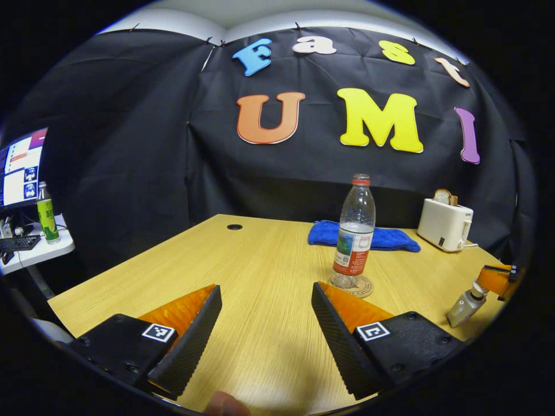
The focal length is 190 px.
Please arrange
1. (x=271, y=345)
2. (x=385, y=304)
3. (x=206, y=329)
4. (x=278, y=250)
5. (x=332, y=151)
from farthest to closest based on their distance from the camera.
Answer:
(x=332, y=151) > (x=278, y=250) > (x=385, y=304) > (x=271, y=345) > (x=206, y=329)

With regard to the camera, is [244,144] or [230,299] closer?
[230,299]

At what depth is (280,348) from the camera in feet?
0.501

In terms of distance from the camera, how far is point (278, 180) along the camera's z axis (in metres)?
0.678

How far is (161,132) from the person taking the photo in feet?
2.004

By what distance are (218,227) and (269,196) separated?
239 millimetres

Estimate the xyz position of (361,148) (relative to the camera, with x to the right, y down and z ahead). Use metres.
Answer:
(0.292, -0.235, 0.569)

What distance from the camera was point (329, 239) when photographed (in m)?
0.474

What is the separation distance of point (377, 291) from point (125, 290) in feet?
1.413

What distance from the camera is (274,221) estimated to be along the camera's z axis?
68.1cm

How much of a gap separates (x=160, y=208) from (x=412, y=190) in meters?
0.999

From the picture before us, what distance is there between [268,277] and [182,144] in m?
0.737

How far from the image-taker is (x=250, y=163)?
0.693 meters

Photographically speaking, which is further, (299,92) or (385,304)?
(299,92)

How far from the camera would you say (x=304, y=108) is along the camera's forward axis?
0.615 metres

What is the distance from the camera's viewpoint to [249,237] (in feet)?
1.670

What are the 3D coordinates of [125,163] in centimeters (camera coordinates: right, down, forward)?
(-58.7, -20.4, 51.7)

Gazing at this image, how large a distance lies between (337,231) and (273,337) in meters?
0.404

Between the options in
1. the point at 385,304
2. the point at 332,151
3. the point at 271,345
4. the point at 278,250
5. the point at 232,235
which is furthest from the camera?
the point at 332,151

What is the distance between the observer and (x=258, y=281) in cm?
29.8

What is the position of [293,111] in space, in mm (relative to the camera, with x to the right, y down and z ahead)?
(68, -429, 630)

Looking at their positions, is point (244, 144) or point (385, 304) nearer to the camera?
point (385, 304)

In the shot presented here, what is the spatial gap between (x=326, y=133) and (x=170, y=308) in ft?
2.244
